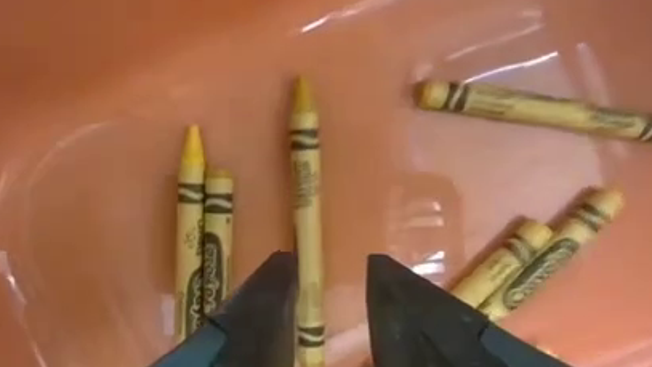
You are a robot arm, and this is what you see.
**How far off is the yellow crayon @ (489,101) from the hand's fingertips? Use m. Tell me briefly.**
0.083 metres away.

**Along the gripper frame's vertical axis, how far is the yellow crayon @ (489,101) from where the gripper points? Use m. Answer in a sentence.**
You'd move 0.026 metres up.

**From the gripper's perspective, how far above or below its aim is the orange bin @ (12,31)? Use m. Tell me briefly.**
About 0.049 metres up.

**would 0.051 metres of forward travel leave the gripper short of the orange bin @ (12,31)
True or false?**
false

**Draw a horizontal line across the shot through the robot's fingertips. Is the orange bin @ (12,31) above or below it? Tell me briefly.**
In the shot, the orange bin @ (12,31) is above the robot's fingertips.

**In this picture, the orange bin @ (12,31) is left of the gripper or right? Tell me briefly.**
Hmm, left.

